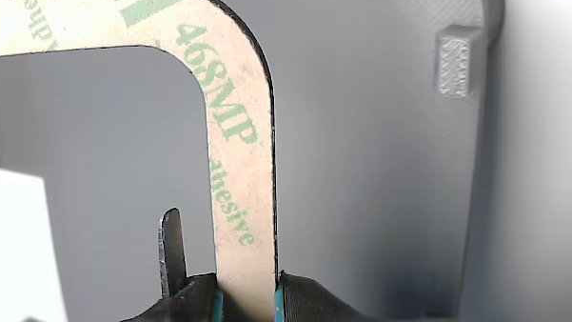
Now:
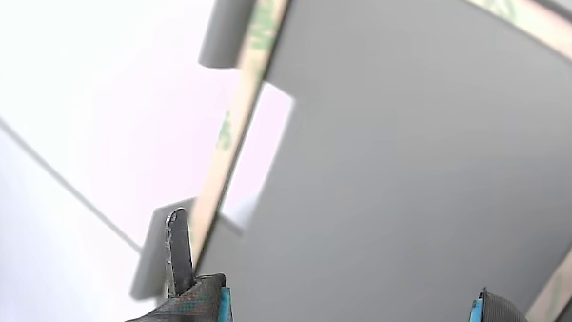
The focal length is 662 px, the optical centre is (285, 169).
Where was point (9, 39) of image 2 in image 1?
out of view
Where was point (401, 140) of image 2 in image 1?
[144, 172]
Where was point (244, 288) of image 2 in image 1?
out of view
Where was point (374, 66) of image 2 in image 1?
[83, 103]
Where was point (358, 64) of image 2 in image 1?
[69, 110]
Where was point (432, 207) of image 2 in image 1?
[213, 233]
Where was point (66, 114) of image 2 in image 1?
out of view
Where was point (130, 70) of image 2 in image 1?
out of view
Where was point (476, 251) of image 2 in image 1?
[286, 263]
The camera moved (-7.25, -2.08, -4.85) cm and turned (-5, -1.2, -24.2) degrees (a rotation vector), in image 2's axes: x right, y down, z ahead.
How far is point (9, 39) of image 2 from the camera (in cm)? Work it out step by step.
In image 1: out of view, so can't triangulate
Depth by eye ≈ 43.2 cm
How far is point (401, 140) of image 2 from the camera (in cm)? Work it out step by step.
In image 1: (144, 172)
Lens distortion: small
With the camera's turn undone = (144, 172) rotated by (5, 1.2, 24.2) degrees = (180, 60)
Parallax in x = 180 - 401 = -221 px
Pixels from centre = 180 - 285 = -105 px
Depth = (focal length × move right - pixels from centre × move ahead) / parallax = (662 × (-7.25) - (-105) × (-4.85)) / (-221) = (-4799.5 - 509.25) / (-221) = -5308.75 / (-221) = 24.0 cm
